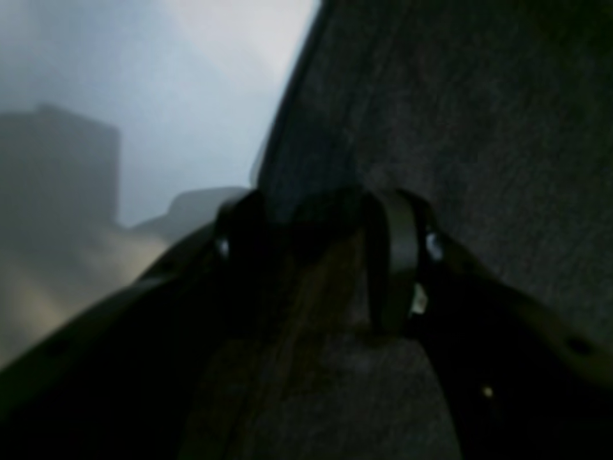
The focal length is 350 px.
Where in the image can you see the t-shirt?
(511,160)

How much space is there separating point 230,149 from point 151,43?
1.41 inches

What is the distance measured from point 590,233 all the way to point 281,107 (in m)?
0.126

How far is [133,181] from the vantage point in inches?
4.20

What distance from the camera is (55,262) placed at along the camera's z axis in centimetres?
10.9

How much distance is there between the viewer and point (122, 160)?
10.5 centimetres

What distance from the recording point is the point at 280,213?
10.6 centimetres

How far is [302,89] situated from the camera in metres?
0.105

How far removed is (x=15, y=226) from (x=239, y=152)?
0.070 metres

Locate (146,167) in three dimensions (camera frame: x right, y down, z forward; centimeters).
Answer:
(-4.8, -1.9, 10.6)

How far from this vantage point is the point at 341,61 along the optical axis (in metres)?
0.104

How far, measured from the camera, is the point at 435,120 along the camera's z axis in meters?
0.109

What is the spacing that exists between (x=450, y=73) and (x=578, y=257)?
85mm

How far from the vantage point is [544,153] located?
0.405ft

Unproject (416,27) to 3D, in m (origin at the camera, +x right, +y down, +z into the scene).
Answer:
(0.034, -0.063, 0.107)
